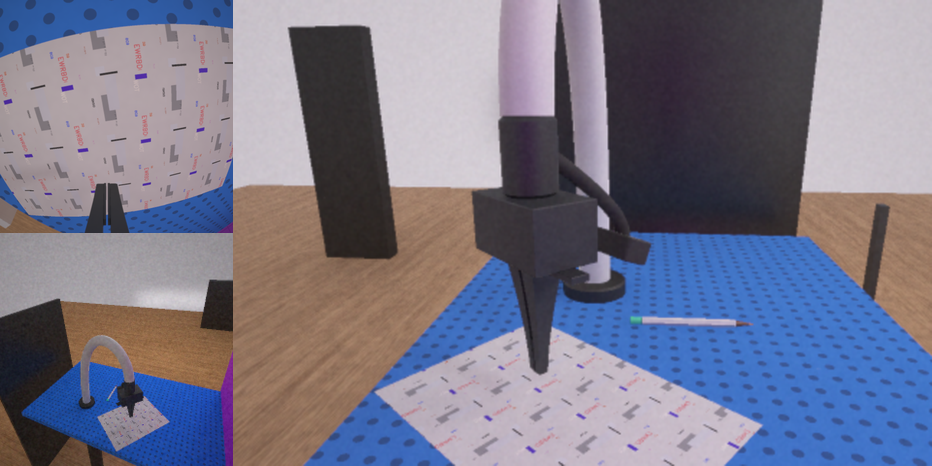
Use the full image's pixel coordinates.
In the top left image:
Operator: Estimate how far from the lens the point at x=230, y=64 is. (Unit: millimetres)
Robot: 121 millimetres.
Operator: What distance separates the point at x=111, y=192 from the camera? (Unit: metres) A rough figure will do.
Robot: 0.10 metres.
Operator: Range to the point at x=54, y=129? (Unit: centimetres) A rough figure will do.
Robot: 13 centimetres.
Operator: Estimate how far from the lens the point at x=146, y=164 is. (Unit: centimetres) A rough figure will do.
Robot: 15 centimetres.
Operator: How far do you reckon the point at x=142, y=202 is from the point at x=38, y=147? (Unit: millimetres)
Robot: 141 millimetres.
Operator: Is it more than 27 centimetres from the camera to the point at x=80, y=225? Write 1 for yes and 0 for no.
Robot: 0
